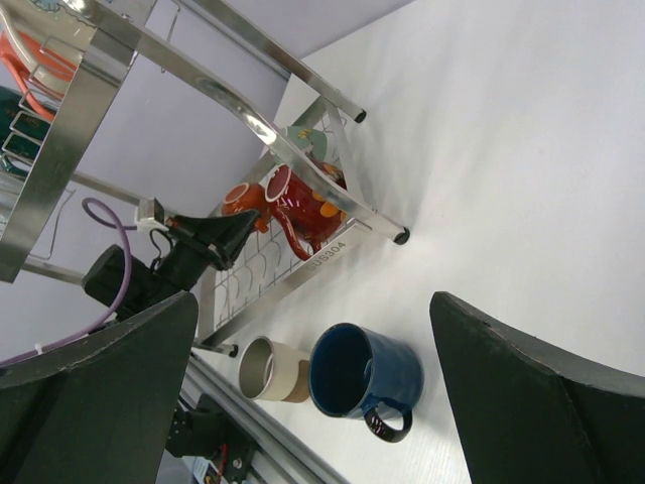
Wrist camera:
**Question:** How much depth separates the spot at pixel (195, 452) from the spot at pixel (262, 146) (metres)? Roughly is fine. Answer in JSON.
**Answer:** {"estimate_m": 0.40}

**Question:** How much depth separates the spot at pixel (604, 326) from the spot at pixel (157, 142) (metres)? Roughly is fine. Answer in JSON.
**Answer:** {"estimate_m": 0.52}

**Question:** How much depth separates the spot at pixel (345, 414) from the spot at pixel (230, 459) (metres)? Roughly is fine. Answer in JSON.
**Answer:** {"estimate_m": 0.23}

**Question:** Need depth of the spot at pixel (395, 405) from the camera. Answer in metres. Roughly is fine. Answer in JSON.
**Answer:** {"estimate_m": 0.37}

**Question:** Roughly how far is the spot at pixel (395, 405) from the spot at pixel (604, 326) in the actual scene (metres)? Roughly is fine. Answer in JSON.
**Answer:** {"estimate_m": 0.19}

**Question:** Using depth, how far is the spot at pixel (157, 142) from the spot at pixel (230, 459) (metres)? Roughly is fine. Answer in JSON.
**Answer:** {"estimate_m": 0.63}

